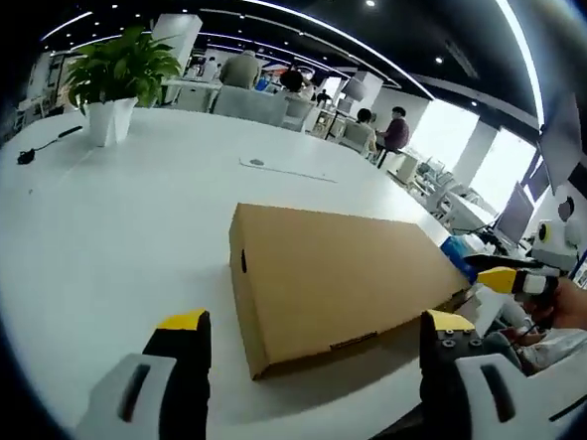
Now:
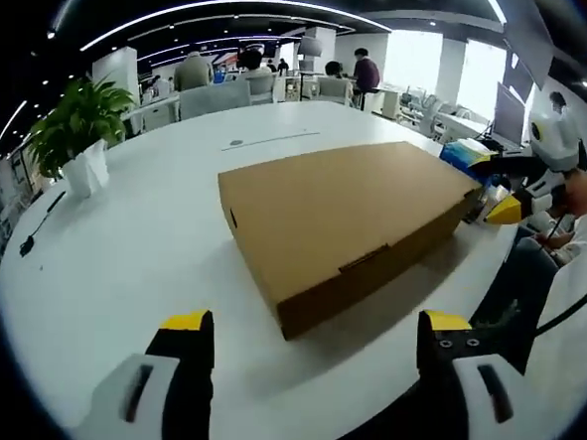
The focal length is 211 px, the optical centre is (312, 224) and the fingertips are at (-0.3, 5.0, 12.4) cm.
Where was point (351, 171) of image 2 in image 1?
[360, 244]
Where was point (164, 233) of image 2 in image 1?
[162, 228]
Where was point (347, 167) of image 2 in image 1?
[357, 239]
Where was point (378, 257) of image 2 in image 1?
[366, 341]
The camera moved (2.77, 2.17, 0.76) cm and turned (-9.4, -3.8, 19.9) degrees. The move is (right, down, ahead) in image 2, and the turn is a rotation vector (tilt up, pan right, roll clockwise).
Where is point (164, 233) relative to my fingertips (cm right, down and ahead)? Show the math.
Match in image 1: (162, 228)
Lens distortion: too large to triangulate
Estimated depth ≈ 25.8 cm
Right of the camera ≈ -22.1 cm
Down from the camera ≈ 1.4 cm
From the fingertips = (right, down, depth) − fingertips = (-22.1, 1.4, 25.8) − (-0.3, 5.0, 12.4) = (-21.8, -3.6, 13.4) cm
Between the fingers? no
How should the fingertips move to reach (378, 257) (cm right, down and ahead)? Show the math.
Match in image 1: (366, 341)
Lens distortion: too large to triangulate
Estimated depth ≈ 13.9 cm
Right of the camera ≈ 4.6 cm
Down from the camera ≈ 2.3 cm
From the fingertips = (right, down, depth) − fingertips = (4.6, 2.3, 13.9) − (-0.3, 5.0, 12.4) = (4.9, -2.7, 1.5) cm
Between the fingers? no
